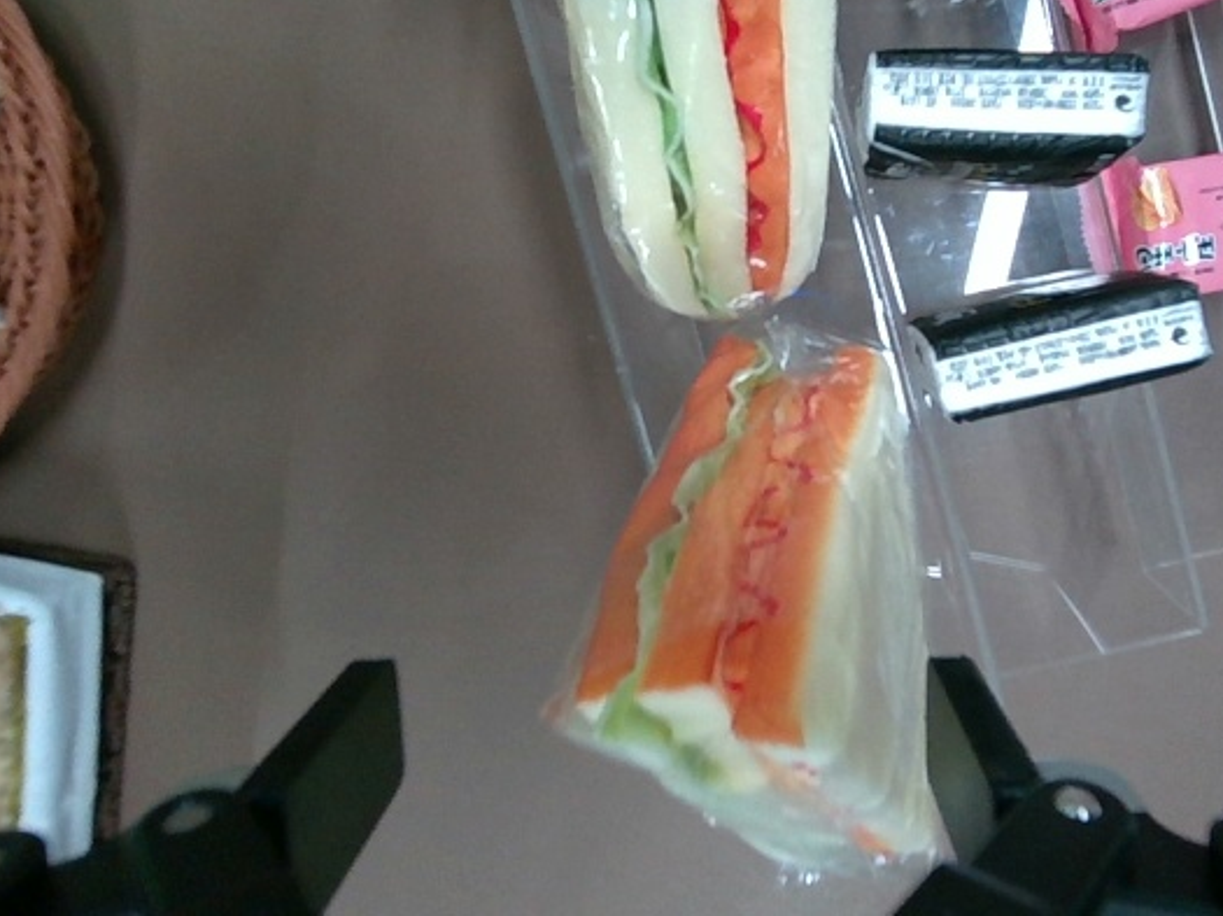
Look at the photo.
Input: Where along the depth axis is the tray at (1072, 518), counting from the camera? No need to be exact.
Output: Roughly 39cm from the viewpoint.
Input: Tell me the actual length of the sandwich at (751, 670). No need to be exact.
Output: Probably 11cm.
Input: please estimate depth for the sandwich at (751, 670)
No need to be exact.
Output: About 15cm.
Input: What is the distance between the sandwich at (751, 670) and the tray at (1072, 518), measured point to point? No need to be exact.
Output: They're about 29cm apart.
